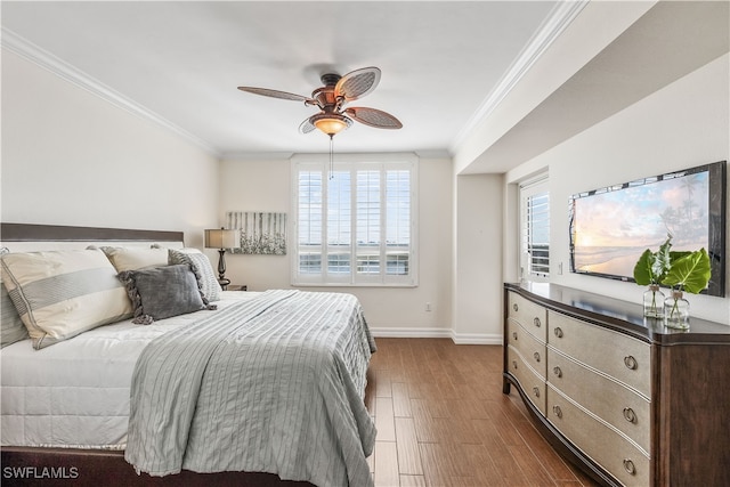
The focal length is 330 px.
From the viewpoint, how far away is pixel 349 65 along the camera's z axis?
230 centimetres

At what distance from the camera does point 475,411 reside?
261 cm

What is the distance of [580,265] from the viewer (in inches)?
99.8

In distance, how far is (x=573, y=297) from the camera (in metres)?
2.21

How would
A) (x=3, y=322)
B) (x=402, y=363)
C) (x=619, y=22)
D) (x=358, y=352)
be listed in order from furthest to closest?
(x=402, y=363) > (x=358, y=352) > (x=3, y=322) > (x=619, y=22)

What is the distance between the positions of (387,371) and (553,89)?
2751 mm

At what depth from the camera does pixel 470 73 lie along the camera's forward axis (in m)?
2.42

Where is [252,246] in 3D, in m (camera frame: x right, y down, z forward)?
(-1.57, 0.05, 4.68)

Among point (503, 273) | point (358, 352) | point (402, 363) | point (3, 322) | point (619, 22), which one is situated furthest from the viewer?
point (503, 273)

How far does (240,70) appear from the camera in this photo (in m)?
2.39

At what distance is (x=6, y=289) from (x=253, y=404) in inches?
56.5

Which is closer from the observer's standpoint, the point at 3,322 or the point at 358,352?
the point at 3,322

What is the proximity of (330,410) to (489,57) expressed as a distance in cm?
232

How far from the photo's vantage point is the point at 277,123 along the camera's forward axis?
3.50 metres

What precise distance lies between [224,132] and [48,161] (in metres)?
1.78

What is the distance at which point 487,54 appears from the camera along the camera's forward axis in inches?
85.4

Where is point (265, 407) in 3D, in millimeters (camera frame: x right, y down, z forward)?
(-450, 740, 1507)

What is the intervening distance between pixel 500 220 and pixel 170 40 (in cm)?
379

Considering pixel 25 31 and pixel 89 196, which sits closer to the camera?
pixel 25 31

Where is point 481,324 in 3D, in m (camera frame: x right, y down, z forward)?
(1.49, 1.03, 4.27)

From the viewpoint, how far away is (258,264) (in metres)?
4.71

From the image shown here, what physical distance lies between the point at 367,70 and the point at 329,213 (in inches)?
116

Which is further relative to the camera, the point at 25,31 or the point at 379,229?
the point at 379,229
